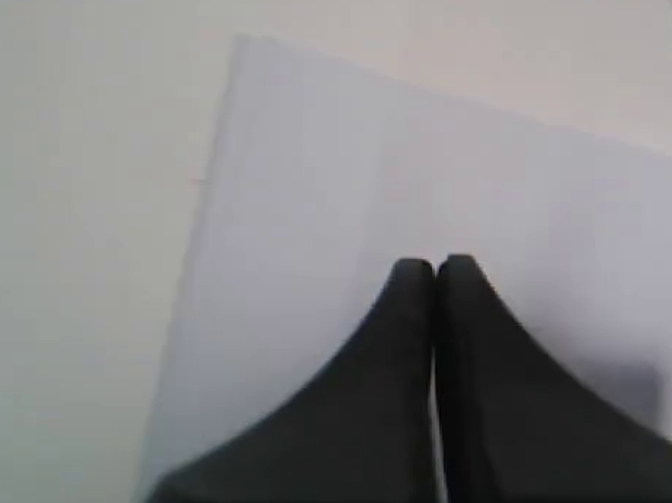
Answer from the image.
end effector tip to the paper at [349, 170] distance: 9 inches
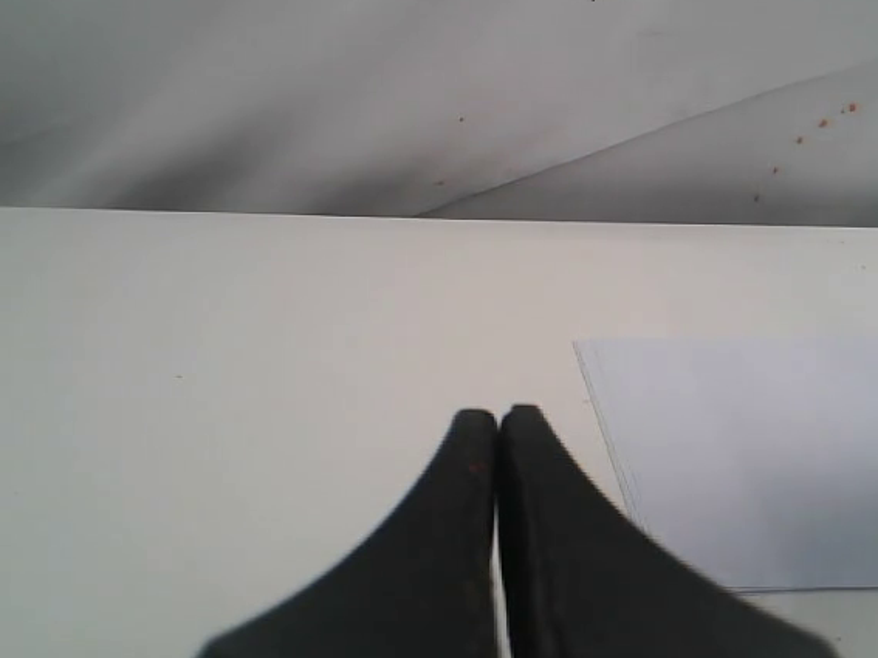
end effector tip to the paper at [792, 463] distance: 14 inches
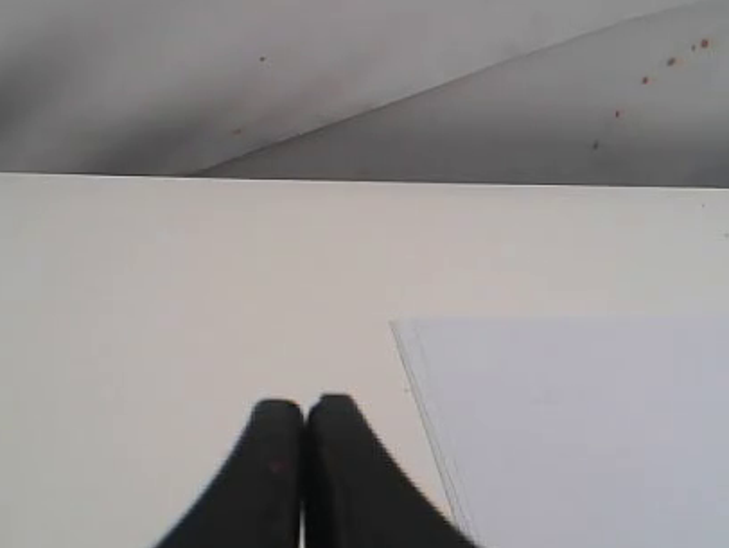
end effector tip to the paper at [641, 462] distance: 14 inches
